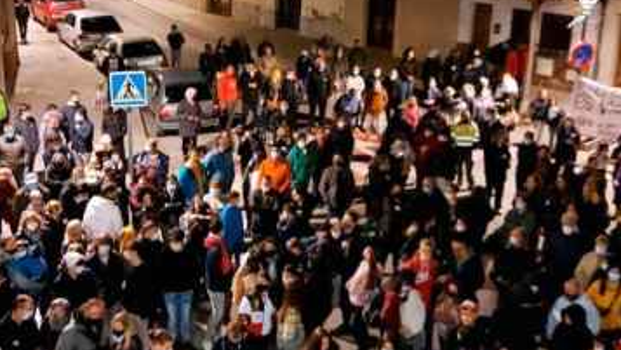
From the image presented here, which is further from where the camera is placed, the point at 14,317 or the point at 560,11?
the point at 560,11

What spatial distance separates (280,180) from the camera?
12989mm

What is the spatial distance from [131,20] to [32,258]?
3006 cm

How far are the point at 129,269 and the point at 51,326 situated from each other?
4.53ft

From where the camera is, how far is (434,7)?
29.8m

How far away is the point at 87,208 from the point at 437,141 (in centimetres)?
568

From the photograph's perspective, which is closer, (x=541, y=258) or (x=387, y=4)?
(x=541, y=258)

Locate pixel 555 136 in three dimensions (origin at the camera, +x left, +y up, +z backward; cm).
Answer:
(-398, 62, -1556)

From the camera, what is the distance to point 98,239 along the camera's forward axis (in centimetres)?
1006

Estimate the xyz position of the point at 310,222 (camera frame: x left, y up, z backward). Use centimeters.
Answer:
(0, -58, -1168)

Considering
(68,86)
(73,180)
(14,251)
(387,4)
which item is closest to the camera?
(14,251)

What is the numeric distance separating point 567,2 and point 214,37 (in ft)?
46.8

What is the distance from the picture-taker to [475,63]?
70.2 ft

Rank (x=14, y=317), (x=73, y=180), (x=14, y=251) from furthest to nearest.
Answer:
1. (x=73, y=180)
2. (x=14, y=251)
3. (x=14, y=317)

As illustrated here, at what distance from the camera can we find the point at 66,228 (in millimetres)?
10470

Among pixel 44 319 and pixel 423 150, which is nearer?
pixel 44 319

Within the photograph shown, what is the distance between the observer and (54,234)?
10624 millimetres

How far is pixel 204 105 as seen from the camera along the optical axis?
20017 mm

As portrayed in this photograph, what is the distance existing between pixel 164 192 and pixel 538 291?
519 centimetres

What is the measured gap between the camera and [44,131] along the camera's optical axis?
596 inches

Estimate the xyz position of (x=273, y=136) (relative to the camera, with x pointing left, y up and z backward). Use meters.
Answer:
(0.63, 0.66, -16.45)

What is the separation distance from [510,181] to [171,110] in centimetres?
714

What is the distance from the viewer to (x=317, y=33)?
35.1m
